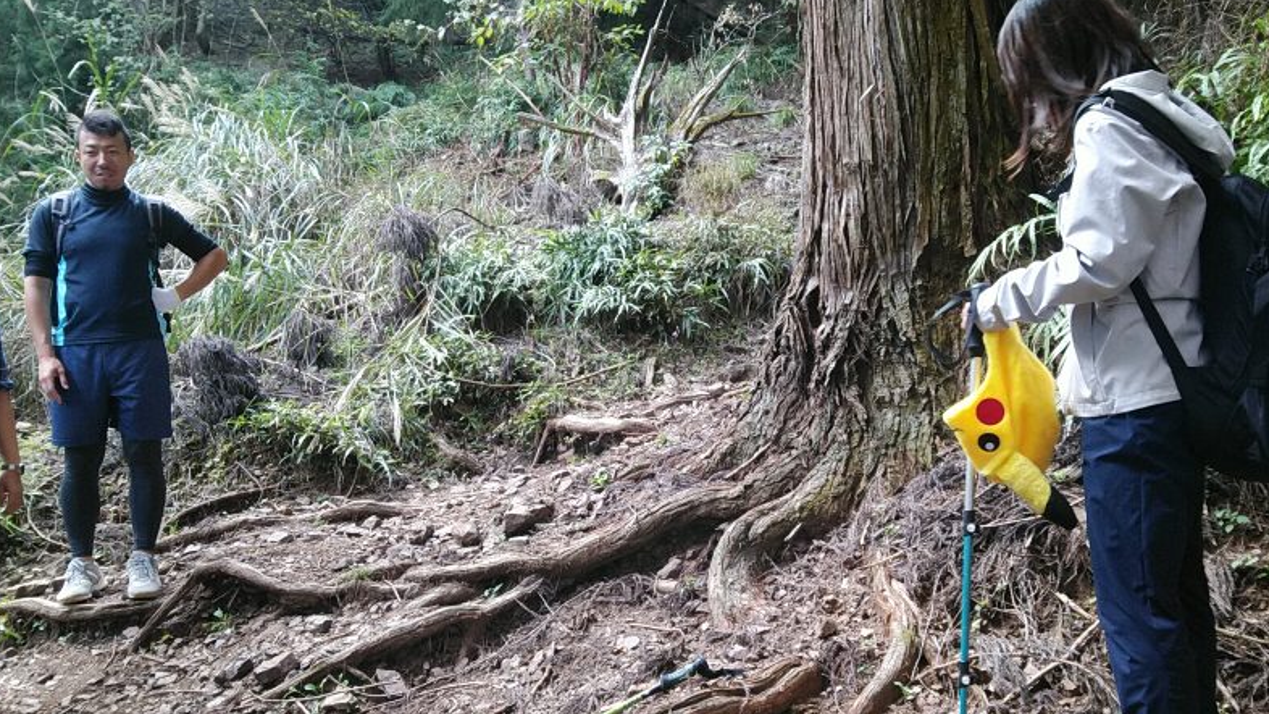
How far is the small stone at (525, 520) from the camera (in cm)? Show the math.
Edges: (501, 525), (555, 512)
True size ≈ 26.4 cm
Apparent size = sqrt((555 - 501)^2 + (525 - 512)^2) = 56 px
Focal length ≈ 890 px
Depth = focal length * true size / apparent size = 890 * 26.4 / 56 = 419.6 cm
